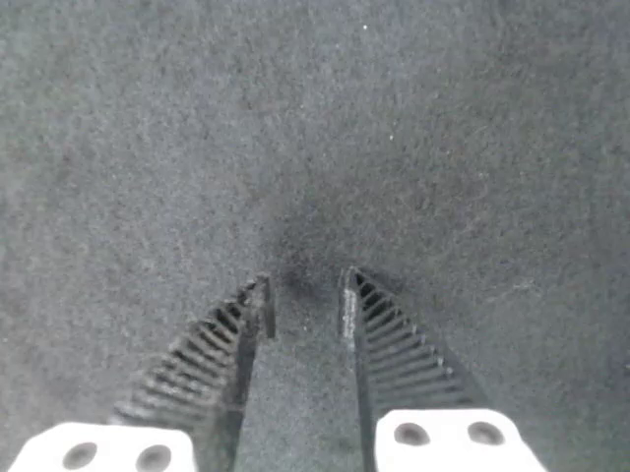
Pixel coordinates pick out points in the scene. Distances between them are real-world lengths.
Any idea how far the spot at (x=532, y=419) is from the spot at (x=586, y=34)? I get 108 millimetres.
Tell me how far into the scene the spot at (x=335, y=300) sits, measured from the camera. The spot at (x=335, y=300) sits about 129 millimetres away.
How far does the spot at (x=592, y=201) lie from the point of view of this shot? About 121 millimetres.
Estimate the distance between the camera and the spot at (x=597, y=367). It's 130 millimetres away.
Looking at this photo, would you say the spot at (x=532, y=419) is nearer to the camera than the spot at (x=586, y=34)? no
